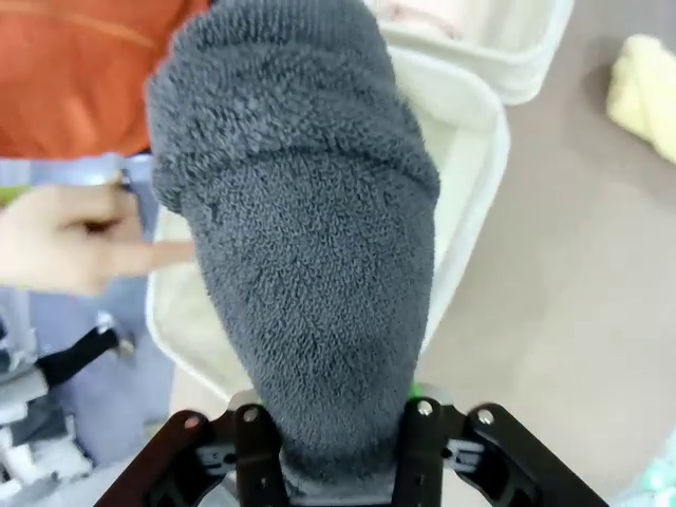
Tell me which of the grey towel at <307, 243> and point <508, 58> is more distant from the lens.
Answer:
Probably point <508, 58>.
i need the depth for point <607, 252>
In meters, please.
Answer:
The camera is 0.278 m from point <607, 252>.
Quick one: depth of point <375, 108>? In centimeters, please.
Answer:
That's 8.1 cm.
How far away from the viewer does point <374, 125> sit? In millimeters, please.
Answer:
Roughly 79 mm.
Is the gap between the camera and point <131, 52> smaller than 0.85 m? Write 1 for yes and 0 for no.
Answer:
1
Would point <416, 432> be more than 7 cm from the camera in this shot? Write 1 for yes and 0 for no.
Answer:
1
